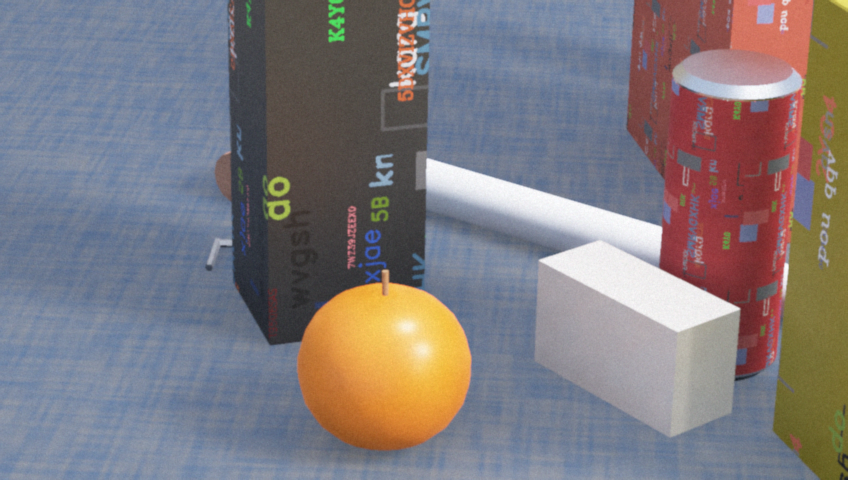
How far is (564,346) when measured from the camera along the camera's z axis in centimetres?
92.5

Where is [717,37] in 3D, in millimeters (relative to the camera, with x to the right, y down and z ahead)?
(139, -96, 1031)

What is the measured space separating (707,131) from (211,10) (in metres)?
0.56

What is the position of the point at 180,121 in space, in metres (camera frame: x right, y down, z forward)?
(-0.134, -0.065, 1.199)

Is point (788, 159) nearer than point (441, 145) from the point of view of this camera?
Yes

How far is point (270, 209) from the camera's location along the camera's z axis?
0.93 m

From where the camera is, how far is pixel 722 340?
884 millimetres

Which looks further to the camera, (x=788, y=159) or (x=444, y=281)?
(x=444, y=281)

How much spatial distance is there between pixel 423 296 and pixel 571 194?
0.27m

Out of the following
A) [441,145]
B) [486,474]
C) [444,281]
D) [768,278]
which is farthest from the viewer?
[441,145]

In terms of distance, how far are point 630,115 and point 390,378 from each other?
395 mm

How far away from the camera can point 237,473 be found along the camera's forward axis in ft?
2.80

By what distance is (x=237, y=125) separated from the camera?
0.96 metres

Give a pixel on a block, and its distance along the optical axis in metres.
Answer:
[636,337], 0.886 metres

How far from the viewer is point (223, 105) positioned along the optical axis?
122.2 centimetres

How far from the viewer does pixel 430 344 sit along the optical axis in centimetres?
84.1

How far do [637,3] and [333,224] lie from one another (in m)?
0.30

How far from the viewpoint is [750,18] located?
1.01 metres
